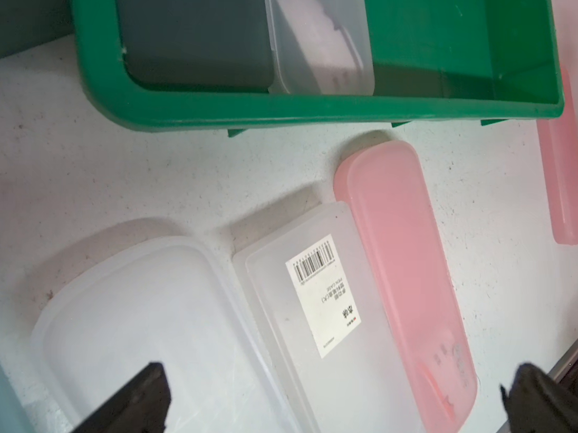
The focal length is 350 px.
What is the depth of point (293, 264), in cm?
18.7
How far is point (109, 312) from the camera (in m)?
0.15
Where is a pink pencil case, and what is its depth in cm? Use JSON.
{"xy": [379, 183], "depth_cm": 24.3}
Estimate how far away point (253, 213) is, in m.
0.20
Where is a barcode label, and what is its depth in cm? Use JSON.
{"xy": [320, 256], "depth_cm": 19.7}
